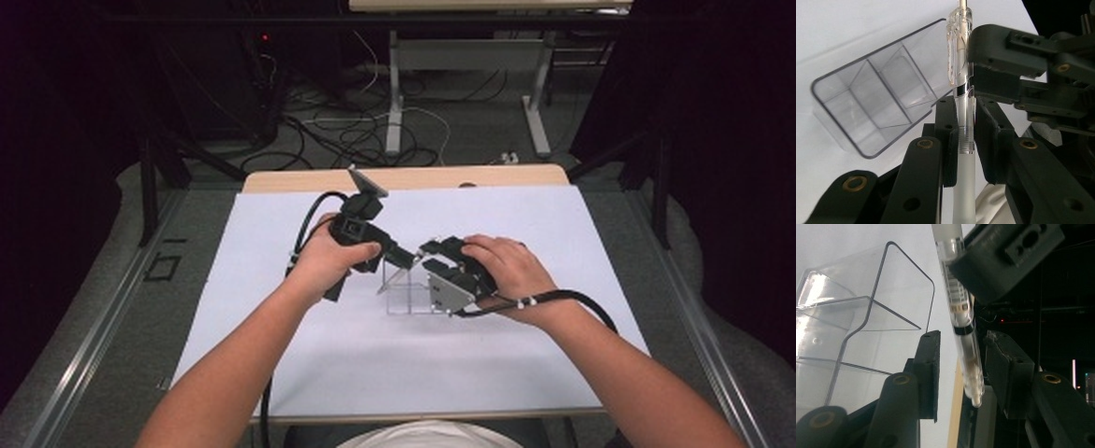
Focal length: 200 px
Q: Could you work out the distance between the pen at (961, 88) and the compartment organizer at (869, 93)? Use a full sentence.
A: The straight-line distance between the pen at (961, 88) and the compartment organizer at (869, 93) is 17.1 cm.
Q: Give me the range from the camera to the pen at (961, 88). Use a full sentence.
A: The pen at (961, 88) appears at a camera distance of 10.1 cm.
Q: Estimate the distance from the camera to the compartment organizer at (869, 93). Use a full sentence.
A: The depth at the compartment organizer at (869, 93) is 24.0 cm.
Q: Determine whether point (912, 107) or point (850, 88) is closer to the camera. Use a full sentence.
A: Between point (912, 107) and point (850, 88), the one closer to the camera is point (850, 88).
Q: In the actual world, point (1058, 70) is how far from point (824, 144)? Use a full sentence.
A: Going straight from point (1058, 70) to point (824, 144) covers 22.0 cm.
